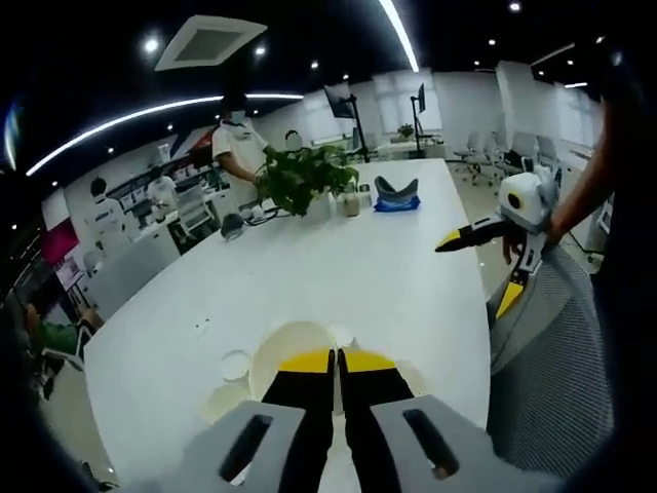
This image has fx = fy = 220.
From the lens, point 168,212 is about 2.720 metres away.
The vector from point 427,262 to point 484,310 has a length of 0.198 metres.
Of point 427,262 and point 345,310, the more remote from the camera is point 427,262.
